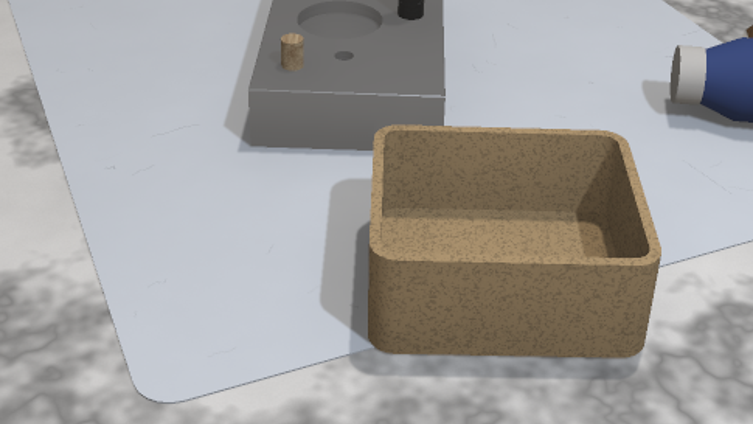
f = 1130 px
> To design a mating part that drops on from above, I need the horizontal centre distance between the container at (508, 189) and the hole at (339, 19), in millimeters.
188mm
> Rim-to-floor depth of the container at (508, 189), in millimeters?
41mm
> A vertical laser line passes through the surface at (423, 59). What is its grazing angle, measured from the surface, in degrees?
90°
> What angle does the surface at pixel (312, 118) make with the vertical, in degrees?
0°
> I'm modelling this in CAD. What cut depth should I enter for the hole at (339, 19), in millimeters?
7mm
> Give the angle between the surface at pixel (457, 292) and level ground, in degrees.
90°
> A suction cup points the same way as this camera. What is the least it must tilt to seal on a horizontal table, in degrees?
54°
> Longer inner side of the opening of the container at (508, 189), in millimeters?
99mm
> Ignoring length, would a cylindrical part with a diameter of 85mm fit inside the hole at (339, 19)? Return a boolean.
false
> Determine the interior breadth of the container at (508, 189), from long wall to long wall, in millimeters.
84mm
